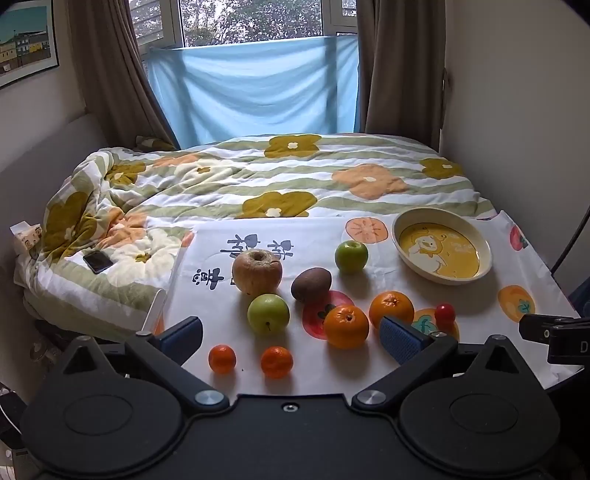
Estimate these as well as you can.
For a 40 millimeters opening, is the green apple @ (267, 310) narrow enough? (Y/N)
N

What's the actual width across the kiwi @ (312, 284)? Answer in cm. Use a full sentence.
A gripper closing on the kiwi @ (312, 284) needs an opening of about 6.3 centimeters.

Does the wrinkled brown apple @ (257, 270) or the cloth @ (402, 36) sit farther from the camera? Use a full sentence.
As for the wrinkled brown apple @ (257, 270) and the cloth @ (402, 36), the farther away is the cloth.

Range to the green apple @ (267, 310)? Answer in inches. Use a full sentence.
The green apple @ (267, 310) sits 13.5 inches from the camera.

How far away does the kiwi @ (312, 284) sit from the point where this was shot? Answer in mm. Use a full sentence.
The kiwi @ (312, 284) has a depth from the camera of 388 millimeters.

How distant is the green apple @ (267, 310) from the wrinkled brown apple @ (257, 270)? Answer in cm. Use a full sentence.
distance from the wrinkled brown apple @ (257, 270) to the green apple @ (267, 310) is roughly 5.9 centimeters

